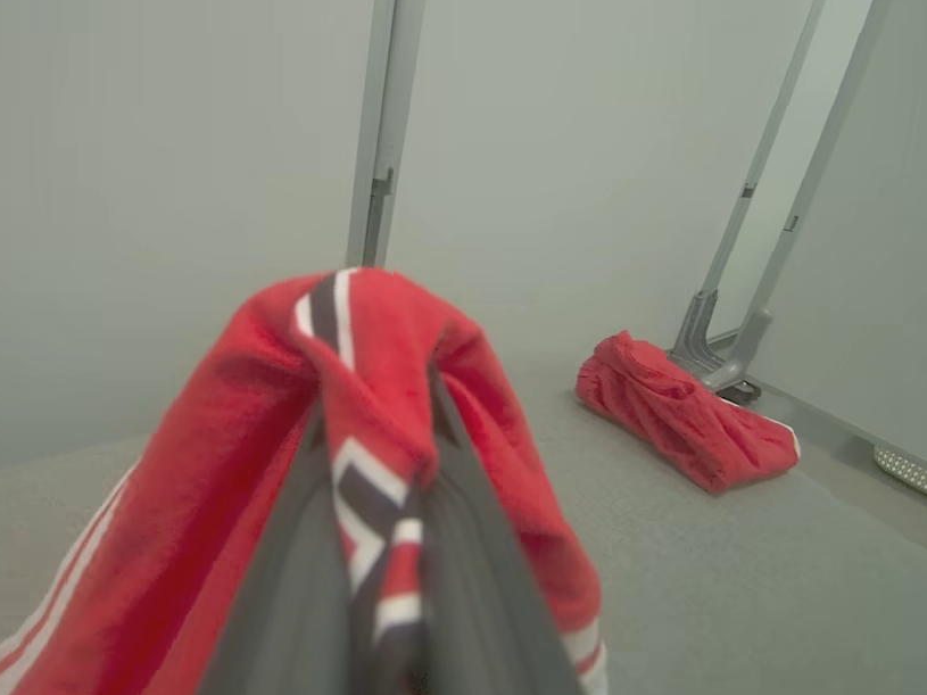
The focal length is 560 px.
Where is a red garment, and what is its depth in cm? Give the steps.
Location: (725, 443)
Opposite edges: (664, 455), (704, 389)
Size in pixels = √((704 - 664)² + (455 - 389)²) = 77 px
Actual size ≈ 6.0 cm
Distance from the camera = focal length · actual size / size in pixels = 560 · 6.0 / 77 = 43.6 cm
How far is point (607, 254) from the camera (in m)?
1.090
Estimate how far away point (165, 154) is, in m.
0.570
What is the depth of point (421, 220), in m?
0.805
